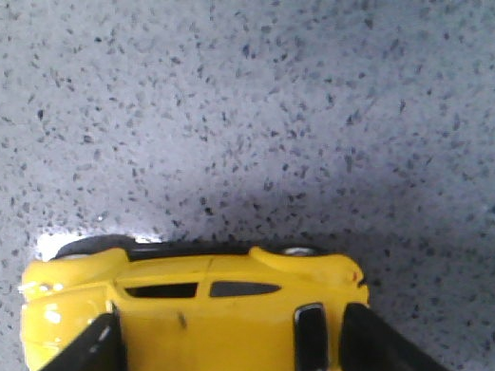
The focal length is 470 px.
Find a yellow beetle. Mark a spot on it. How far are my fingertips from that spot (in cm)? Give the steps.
Where the fingertips would meet: at (239, 345), depth ≈ 11.7 cm
Yellow beetle: at (232, 329), depth ≈ 11.0 cm
Ahead = object depth − fingertip depth = 11.0 − 11.7 = -0.7 cm
Right of the fingertips ≈ -0.2 cm
Down from the fingertips ≈ -0.5 cm
Distance = √(ahead² + right² + down²) = √((-0.7)² + (-0.2)² + (-0.5)²) = 0.9 cm
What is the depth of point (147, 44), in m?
0.142
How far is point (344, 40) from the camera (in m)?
0.138
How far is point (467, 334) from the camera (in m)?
0.148
